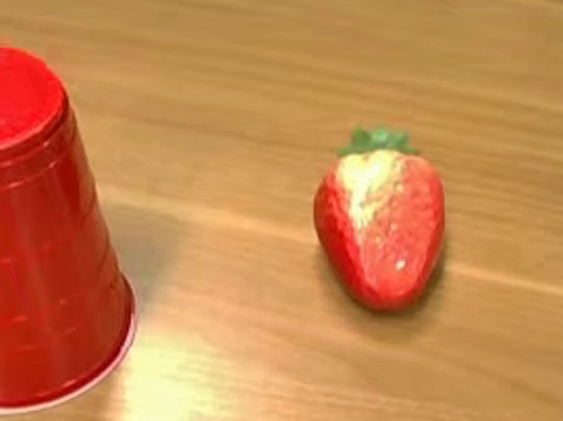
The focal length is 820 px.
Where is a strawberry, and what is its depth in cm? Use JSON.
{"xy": [383, 222], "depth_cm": 35.3}
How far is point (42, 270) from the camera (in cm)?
28.2
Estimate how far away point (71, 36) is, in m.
0.482
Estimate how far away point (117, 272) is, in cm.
32.9
